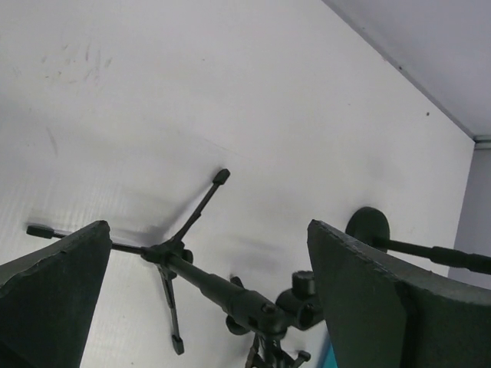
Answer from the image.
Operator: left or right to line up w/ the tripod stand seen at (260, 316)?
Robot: right
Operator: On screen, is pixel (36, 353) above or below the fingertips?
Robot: below
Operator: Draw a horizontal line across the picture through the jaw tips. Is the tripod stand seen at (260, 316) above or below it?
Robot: below
